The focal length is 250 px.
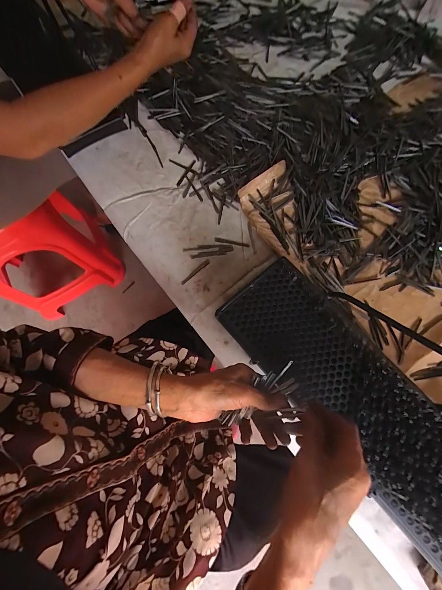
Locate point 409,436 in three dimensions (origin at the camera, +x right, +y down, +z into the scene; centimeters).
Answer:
(23.8, 17.7, 31.5)

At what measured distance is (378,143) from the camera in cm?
50.4

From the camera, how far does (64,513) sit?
0.723ft

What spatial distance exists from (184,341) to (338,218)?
1.248 feet

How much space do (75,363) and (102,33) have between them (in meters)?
0.851

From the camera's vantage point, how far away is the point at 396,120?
1.725 ft

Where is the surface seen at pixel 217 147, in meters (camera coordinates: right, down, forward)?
(-0.006, -0.313, 0.542)

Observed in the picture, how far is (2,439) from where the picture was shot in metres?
0.201

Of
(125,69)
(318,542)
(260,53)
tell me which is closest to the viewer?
(318,542)

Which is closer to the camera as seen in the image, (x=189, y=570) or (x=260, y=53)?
(x=189, y=570)

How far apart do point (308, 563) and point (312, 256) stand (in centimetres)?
40.8

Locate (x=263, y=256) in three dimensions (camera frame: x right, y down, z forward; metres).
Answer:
(0.082, -0.074, 0.481)

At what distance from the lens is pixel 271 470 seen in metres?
0.458

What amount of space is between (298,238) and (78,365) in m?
0.412

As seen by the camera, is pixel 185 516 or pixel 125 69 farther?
pixel 125 69

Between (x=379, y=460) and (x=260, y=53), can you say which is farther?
(x=260, y=53)

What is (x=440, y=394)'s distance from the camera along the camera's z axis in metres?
0.400

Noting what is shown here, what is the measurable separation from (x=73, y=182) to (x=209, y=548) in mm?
1129

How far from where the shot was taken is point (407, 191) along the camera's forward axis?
502 millimetres

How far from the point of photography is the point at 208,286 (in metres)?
0.469

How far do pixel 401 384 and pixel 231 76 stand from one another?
2.256 ft

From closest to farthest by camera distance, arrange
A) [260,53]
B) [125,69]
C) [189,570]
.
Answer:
[189,570] → [125,69] → [260,53]

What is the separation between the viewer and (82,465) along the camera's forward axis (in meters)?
0.255
